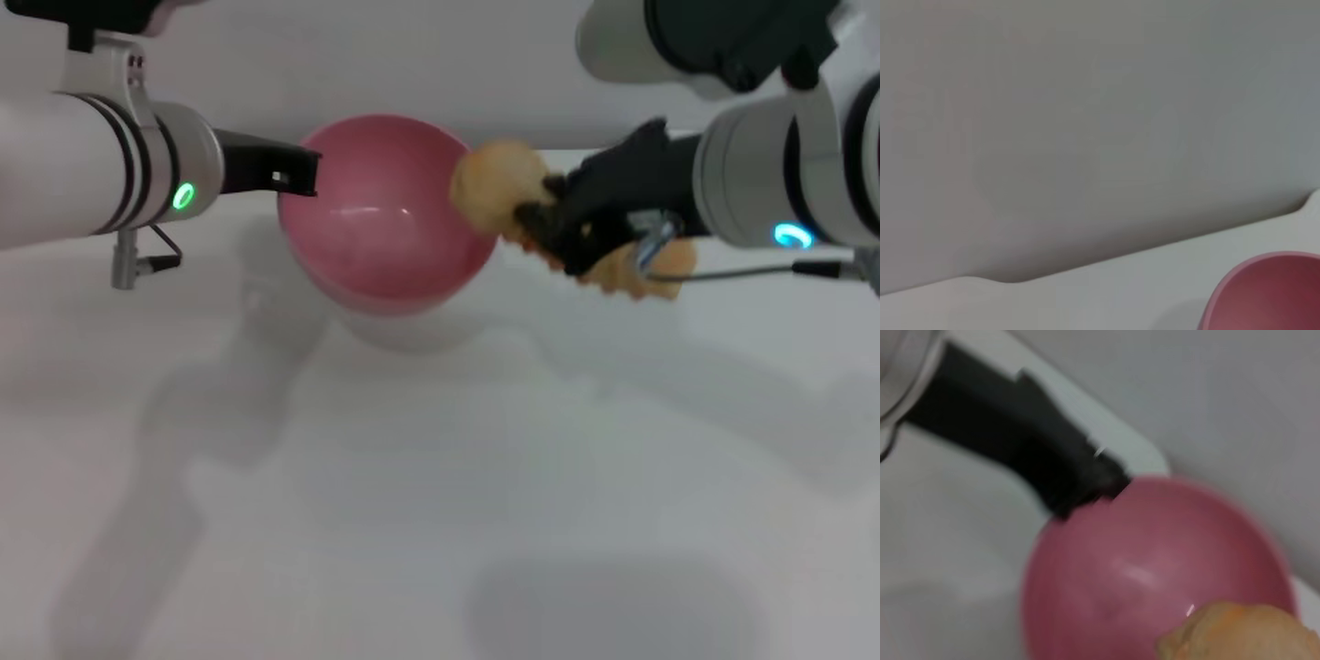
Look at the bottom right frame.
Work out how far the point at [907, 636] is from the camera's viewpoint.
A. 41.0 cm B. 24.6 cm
A

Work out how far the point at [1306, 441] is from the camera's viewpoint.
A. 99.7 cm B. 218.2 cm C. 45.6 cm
C

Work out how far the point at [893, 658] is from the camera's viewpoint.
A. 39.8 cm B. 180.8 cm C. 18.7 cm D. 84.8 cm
A

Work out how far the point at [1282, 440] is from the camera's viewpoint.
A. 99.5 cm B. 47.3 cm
B

